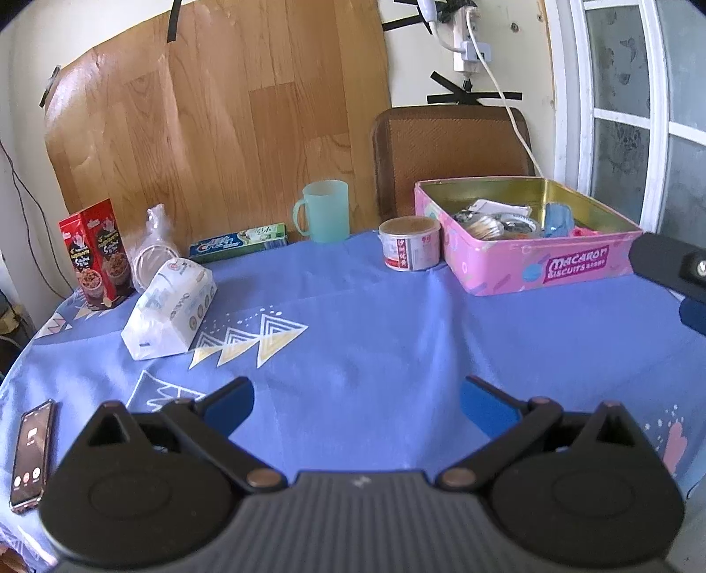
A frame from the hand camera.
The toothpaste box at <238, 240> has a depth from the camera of 0.593 meters.
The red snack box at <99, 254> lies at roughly 0.437 meters from the camera.
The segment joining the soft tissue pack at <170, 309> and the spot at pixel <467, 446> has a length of 0.344 meters.
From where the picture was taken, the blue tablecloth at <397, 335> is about 0.338 meters away.
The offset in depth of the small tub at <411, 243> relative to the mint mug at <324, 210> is -0.129 meters.
